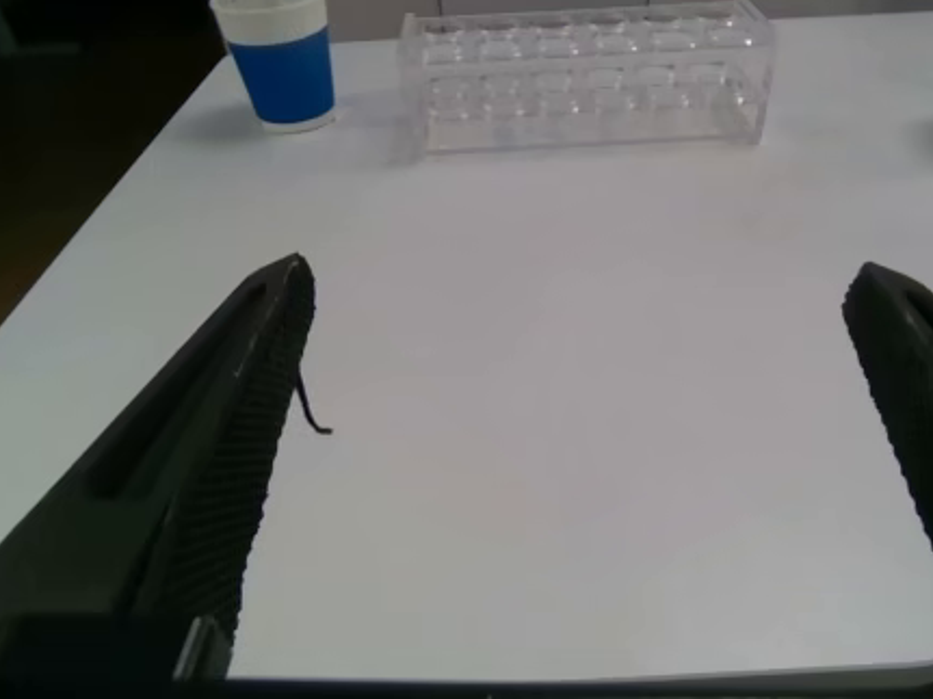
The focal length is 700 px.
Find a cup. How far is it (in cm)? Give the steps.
Position in the image: (269, 9)
Edge pixels: (234, 58), (327, 51)
Apparent span = √((327 − 234)² + (58 − 51)²) = 93 px
Actual span ≈ 6.3 cm
Depth = focal length × actual span / apparent span = 700 × 6.3 / 93 = 47.4 cm
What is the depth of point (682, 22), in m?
0.478
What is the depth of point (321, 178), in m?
0.462
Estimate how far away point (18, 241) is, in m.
1.819
